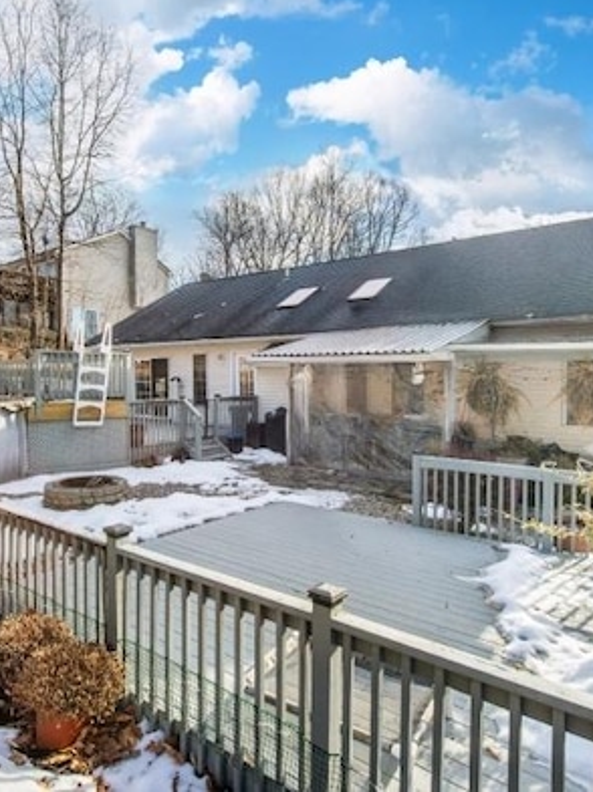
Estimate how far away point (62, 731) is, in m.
3.033
